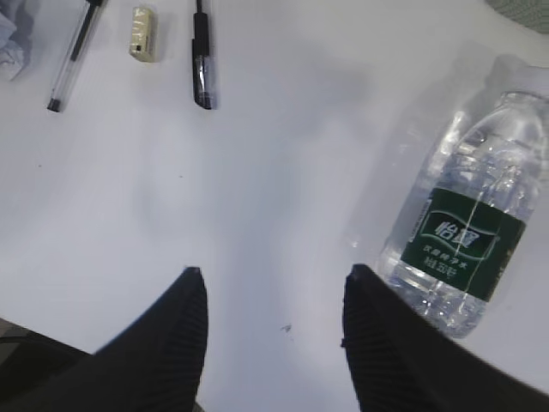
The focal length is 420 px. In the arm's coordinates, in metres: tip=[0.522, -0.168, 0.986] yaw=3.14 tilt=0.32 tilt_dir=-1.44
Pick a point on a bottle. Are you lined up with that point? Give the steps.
Bottle: at (447, 268)
Going straight down, the gripper lands at: (278, 194)
Error right in the image ≈ 0.103 m
Error up in the image ≈ -0.037 m
Image right, in the arm's axes = (cos(yaw), sin(yaw)) = (cos(3.14), sin(3.14)) = (-1.000, 0.002)
Image up, in the arm's axes = (-sin(yaw), cos(yaw)) = (-0.002, -1.000)
Move = error right × image right + error up × image up = 0.103 × (-1.000, 0.002) + (-0.037) × (-0.002, -1.000) = (-0.103, 0.037) m
Target = tip + move = (0.522, -0.168) + (-0.103, 0.037) = (0.419, -0.131) m
Length of the move = √((-0.103)² + 0.037²) = 0.109 m
Lined up (within 0.02 m)? 0.109 ≥ 0.02, so no
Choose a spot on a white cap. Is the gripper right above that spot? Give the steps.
White cap: at (530, 79)
Going straight down, the gripper lands at: (278, 194)
Error right in the image ≈ 0.160 m
Error up in the image ≈ 0.078 m
Image right, in the arm's axes = (cos(yaw), sin(yaw)) = (cos(3.14), sin(3.14)) = (-1.000, 0.002)
Image up, in the arm's axes = (-sin(yaw), cos(yaw)) = (-0.002, -1.000)
Move = error right × image right + error up × image up = 0.160 × (-1.000, 0.002) + 0.078 × (-0.002, -1.000) = (-0.160, -0.078) m
Target = tip + move = (0.522, -0.168) + (-0.160, -0.078) = (0.362, -0.246) m
Length of the move = √((-0.160)² + (-0.078)²) = 0.178 m
Lined up (within 0.02 m)? 0.178 ≥ 0.02, so no
